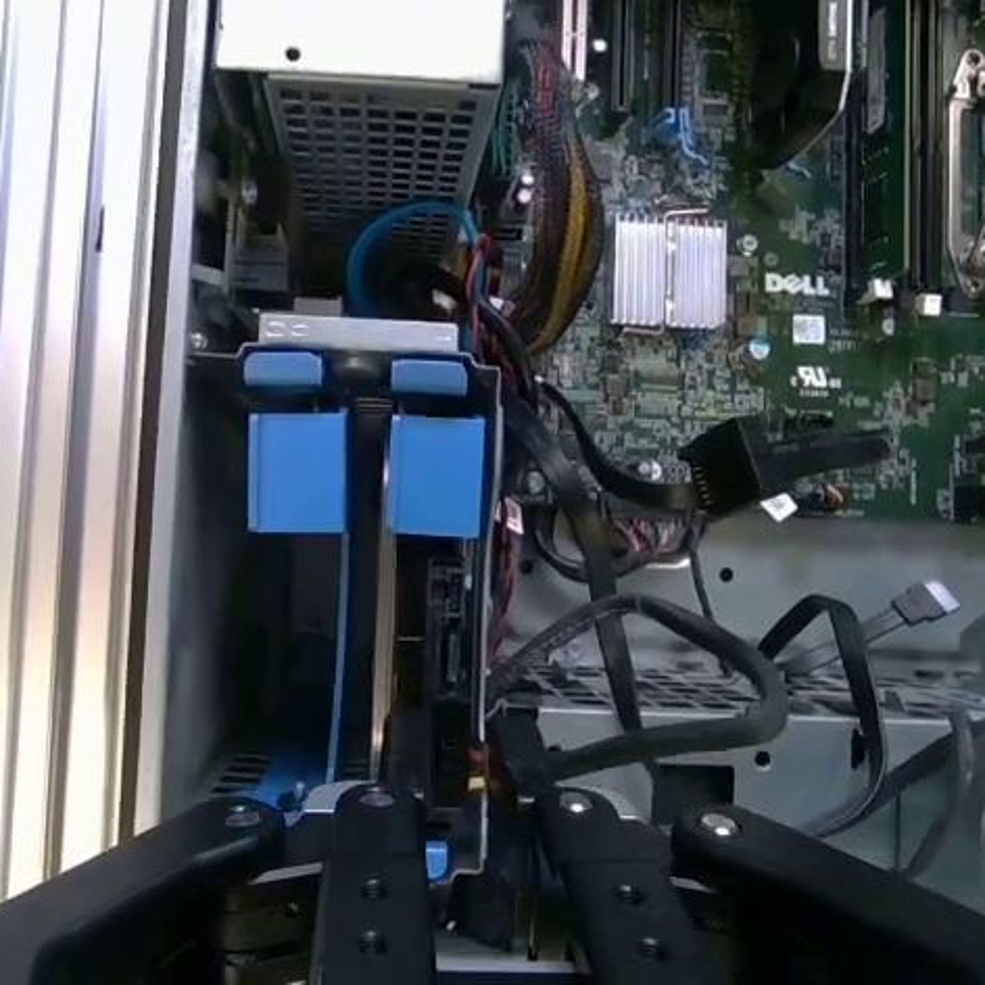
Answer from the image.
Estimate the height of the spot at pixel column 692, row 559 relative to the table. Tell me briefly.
Its height is 22 mm.
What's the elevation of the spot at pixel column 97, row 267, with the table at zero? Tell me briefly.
Its height is 0 mm.
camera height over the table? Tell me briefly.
The camera is at 341 mm.
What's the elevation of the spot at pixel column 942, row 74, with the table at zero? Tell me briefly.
Its height is 39 mm.
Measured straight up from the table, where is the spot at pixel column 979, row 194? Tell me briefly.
Its height is 36 mm.
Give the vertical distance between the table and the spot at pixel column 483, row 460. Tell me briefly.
Its height is 161 mm.
